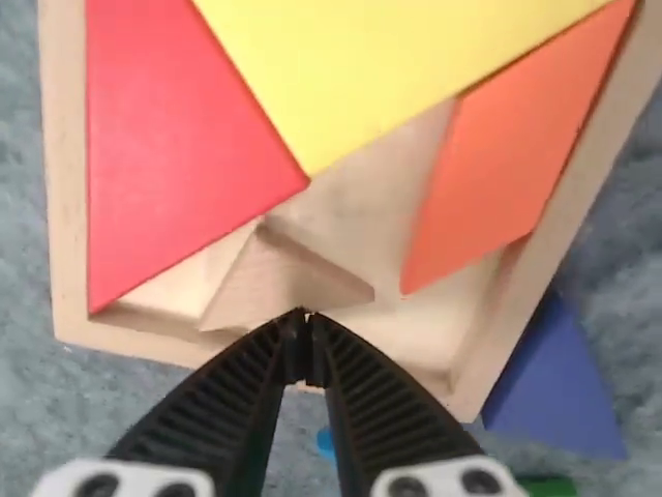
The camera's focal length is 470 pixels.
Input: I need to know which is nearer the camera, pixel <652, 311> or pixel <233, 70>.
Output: Pixel <233, 70>.
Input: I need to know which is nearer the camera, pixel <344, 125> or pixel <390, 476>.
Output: Pixel <390, 476>.
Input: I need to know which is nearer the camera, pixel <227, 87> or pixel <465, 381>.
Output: Pixel <227, 87>.
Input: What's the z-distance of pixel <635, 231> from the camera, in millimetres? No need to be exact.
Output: 116 millimeters.
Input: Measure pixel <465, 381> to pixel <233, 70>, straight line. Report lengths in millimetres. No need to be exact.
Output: 101 millimeters.
